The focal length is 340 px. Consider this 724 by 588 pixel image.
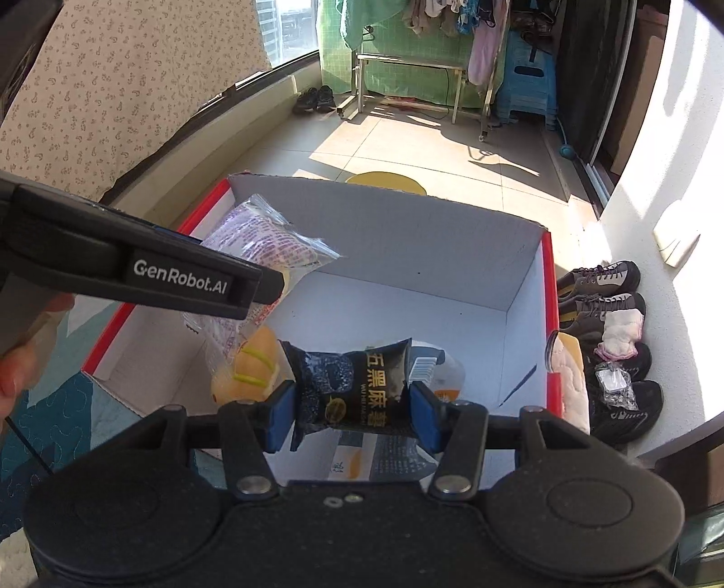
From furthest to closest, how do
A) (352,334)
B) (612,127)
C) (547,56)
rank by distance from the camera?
(547,56)
(612,127)
(352,334)

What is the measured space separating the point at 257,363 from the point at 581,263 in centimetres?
104.3

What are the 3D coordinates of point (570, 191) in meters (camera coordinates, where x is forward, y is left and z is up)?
(1.102, -0.871, 0.477)

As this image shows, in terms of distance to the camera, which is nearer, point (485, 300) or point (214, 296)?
point (214, 296)

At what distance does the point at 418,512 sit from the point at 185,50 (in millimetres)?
1113

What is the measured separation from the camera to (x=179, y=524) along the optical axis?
42mm

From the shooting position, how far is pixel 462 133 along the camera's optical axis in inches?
55.55

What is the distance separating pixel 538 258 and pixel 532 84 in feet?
5.849

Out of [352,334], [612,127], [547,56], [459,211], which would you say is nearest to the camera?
[459,211]

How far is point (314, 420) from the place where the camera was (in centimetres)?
12.8

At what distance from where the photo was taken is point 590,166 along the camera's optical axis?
115.2 centimetres

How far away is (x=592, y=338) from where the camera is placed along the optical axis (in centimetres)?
59.1

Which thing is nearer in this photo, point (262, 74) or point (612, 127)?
point (612, 127)

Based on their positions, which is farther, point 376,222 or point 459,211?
point 376,222

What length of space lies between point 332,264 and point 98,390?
27.7 cm

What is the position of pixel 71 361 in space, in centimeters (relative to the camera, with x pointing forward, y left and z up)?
(28.1, 32.6, -5.9)

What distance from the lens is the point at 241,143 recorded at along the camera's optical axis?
4.191 ft

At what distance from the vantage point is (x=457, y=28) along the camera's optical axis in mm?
1049

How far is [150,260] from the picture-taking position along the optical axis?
74 mm

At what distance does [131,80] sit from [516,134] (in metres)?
1.692

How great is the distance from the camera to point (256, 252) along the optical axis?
16.7cm

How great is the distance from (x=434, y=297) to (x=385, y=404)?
20.4 cm

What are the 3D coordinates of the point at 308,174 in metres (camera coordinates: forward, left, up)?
(1.177, 0.175, 0.502)
